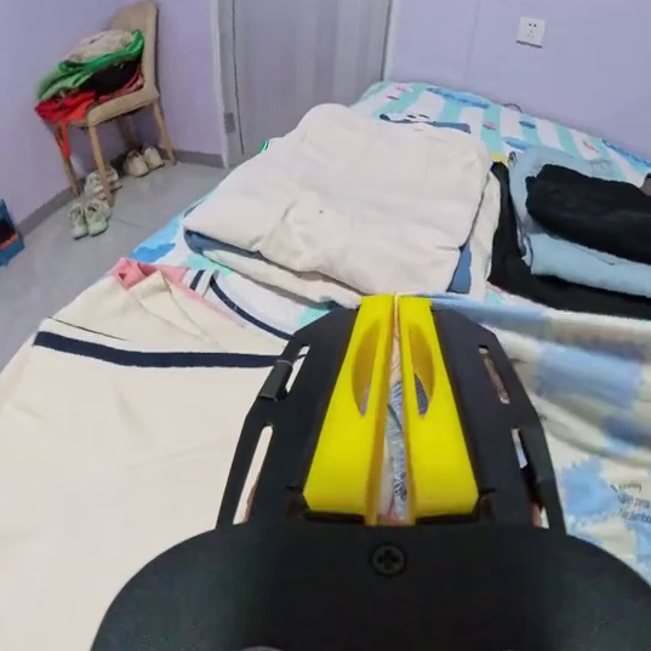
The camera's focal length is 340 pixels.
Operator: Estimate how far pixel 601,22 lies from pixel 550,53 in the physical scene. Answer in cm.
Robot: 32 centimetres
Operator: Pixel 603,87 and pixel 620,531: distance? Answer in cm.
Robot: 186 centimetres
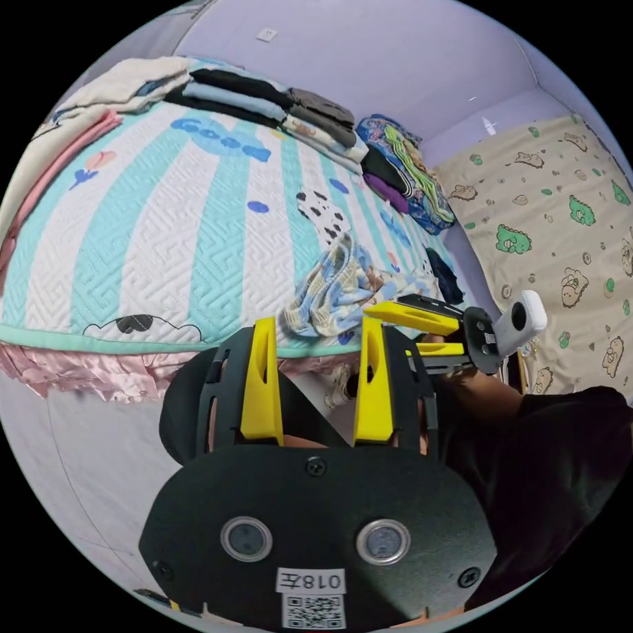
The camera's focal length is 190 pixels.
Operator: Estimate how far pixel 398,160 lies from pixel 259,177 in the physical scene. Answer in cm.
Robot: 153 centimetres
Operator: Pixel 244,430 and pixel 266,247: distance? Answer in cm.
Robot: 30 centimetres
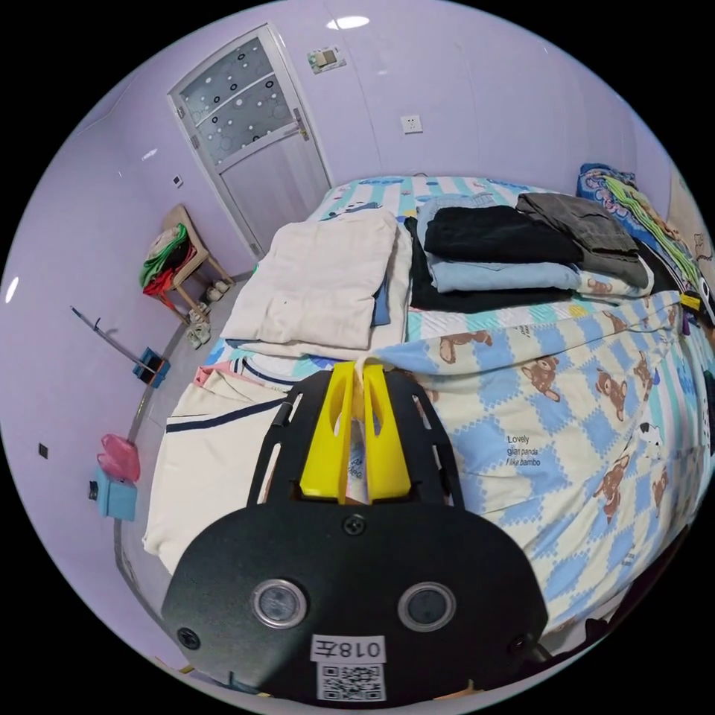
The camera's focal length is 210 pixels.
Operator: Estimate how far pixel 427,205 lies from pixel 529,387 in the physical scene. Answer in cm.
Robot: 65 centimetres
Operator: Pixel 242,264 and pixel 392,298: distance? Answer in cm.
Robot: 256 centimetres
